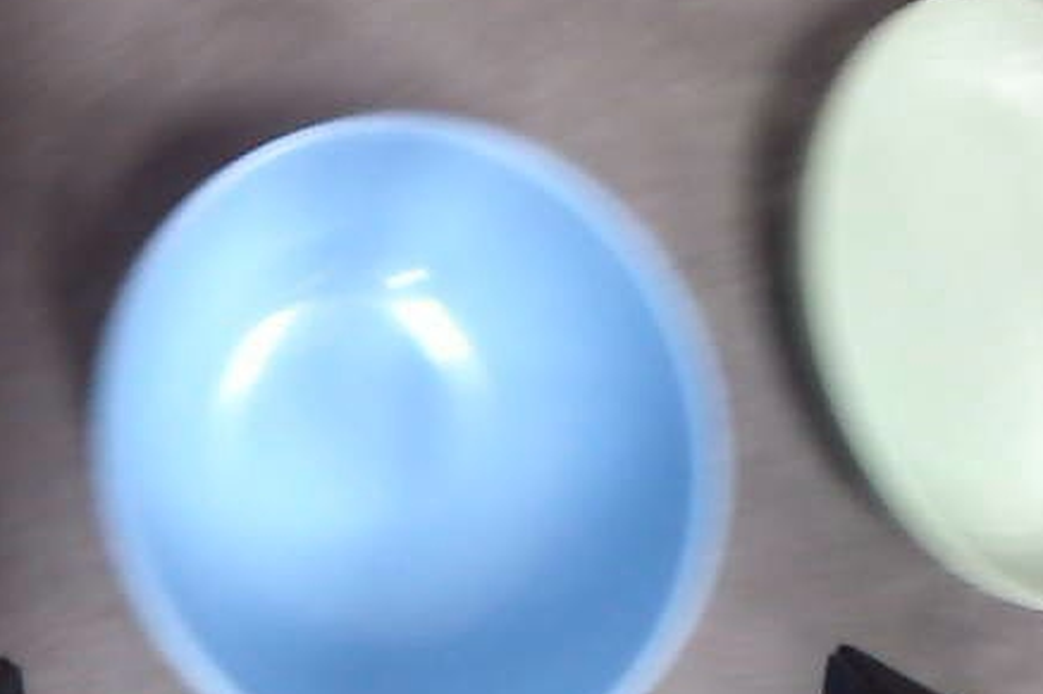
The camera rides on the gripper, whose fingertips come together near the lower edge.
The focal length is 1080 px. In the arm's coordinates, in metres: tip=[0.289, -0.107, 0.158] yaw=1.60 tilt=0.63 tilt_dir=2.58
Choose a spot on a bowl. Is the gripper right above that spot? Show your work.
Bowl: at (414, 435)
Spot straight below the gripper: (238, 644)
Error right in the picture ≈ 0.049 m
Error up in the picture ≈ 0.050 m
Picture right, in the arm's axes = (cos(yaw), sin(yaw)) = (cos(1.60), sin(1.60)) = (-0.029, 1.000)
Picture up, in the arm's axes = (-sin(yaw), cos(yaw)) = (-1.000, -0.029)
Move = error right × picture right + error up × picture up = 0.049 × (-0.029, 1.000) + 0.050 × (-1.000, -0.029) = (-0.051, 0.048) m
New position = tip + move = (0.289, -0.107) + (-0.051, 0.048) = (0.238, -0.059) m
Length of the move = √((-0.051)² + 0.048²) = 0.070 m
Lined up (within 0.02 m)? 0.070 ≥ 0.02, so no
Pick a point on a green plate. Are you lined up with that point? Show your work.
Green plate: at (986, 206)
Spot straight below the gripper: (238, 644)
Error right in the picture ≈ 0.248 m
Error up in the picture ≈ 0.134 m
Picture right, in the arm's axes = (cos(yaw), sin(yaw)) = (cos(1.60), sin(1.60)) = (-0.029, 1.000)
Picture up, in the arm's axes = (-sin(yaw), cos(yaw)) = (-1.000, -0.029)
Move = error right × picture right + error up × picture up = 0.248 × (-0.029, 1.000) + 0.134 × (-1.000, -0.029) = (-0.141, 0.244) m
New position = tip + move = (0.289, -0.107) + (-0.141, 0.244) = (0.148, 0.137) m
Length of the move = √((-0.141)² + 0.244²) = 0.282 m
Lined up (within 0.02 m)? 0.282 ≥ 0.02, so no
